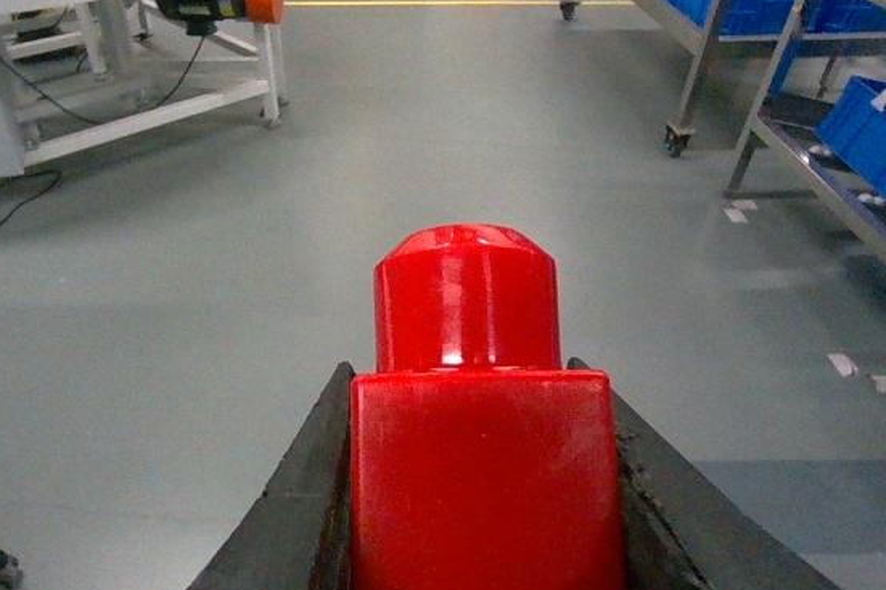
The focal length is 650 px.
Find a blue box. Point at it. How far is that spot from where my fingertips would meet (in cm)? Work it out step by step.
Where the fingertips would meet: at (438, 441), depth ~ 10.1 cm
Blue box: at (851, 131), depth ~ 162.5 cm
Ahead = object depth - fingertip depth = 162.5 - 10.1 = 152.4 cm
Right of the fingertips ~ 118.9 cm
Down from the fingertips ~ -44.5 cm
Total distance = sqrt(ahead**2 + right**2 + down**2) = sqrt(152.4**2 + 118.9**2 + (-44.5)**2) = 198.4 cm
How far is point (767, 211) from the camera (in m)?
1.945
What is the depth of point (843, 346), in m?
1.509
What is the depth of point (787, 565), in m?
0.063
